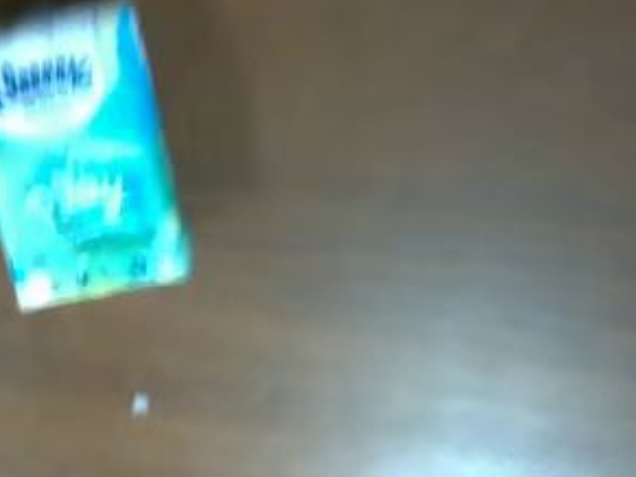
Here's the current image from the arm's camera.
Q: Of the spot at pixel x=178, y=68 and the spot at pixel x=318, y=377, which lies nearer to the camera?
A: the spot at pixel x=178, y=68
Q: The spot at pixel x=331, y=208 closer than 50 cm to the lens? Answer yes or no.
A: yes
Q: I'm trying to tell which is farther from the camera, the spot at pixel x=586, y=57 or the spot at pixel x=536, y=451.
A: the spot at pixel x=536, y=451
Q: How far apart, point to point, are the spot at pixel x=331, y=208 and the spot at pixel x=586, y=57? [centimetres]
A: about 8.8 cm
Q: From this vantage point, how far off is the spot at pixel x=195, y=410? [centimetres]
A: about 26.5 cm
